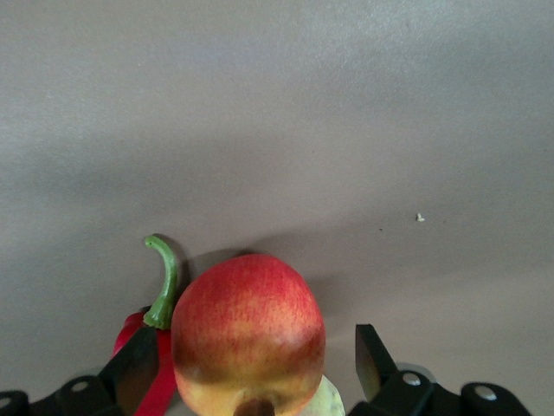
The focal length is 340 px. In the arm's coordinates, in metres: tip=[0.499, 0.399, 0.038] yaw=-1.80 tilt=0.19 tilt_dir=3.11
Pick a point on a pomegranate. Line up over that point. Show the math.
Pomegranate: pixel (249, 325)
Where the gripper would land: (257, 331)
Offset right in the picture ≈ -0.002 m
Offset up in the picture ≈ 0.021 m
Picture right, in the arm's axes = (cos(yaw), sin(yaw)) = (cos(-1.80), sin(-1.80)) = (-0.227, -0.974)
Picture up, in the arm's axes = (-sin(yaw), cos(yaw)) = (0.974, -0.227)
Move = offset right · picture right + offset up · picture up = -0.002 · (-0.227, -0.974) + 0.021 · (0.974, -0.227) = (0.021, -0.003) m
Target = tip + move = (0.499, 0.399) + (0.021, -0.003) = (0.520, 0.396) m
Length of the move = √(0.021² + (-0.003)²) = 0.021 m
Lined up before moving (within 0.02 m)? 0.021 ≥ 0.02, so no
